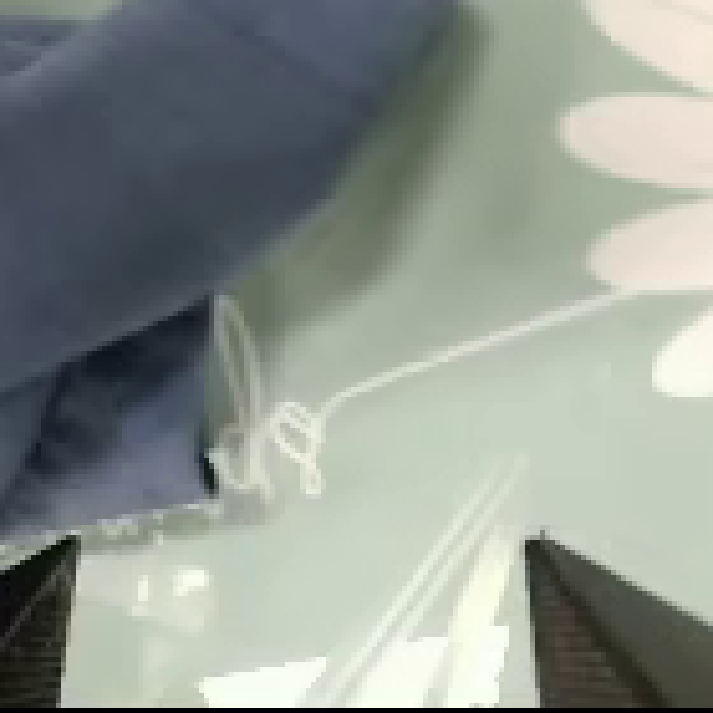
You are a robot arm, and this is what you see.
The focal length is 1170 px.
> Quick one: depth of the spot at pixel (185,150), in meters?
0.210 meters
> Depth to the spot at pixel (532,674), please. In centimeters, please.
25.8 centimeters
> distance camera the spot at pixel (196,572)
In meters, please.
0.289 meters
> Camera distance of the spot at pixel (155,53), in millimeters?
204 millimeters
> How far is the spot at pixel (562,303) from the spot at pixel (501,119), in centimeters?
3.5 centimeters
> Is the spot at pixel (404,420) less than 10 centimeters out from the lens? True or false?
false
